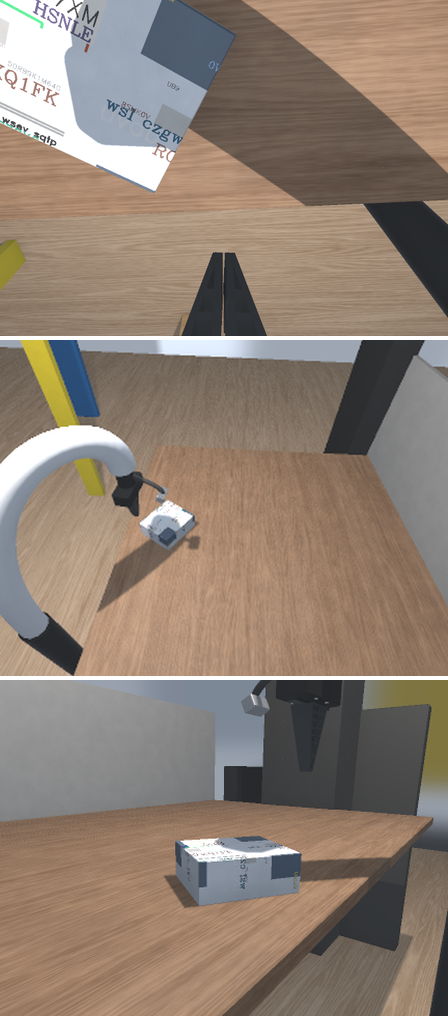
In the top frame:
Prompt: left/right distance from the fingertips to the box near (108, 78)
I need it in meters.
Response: Left 0.084 meters.

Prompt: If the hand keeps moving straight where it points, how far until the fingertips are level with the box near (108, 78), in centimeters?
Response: ~11.9 centimeters.

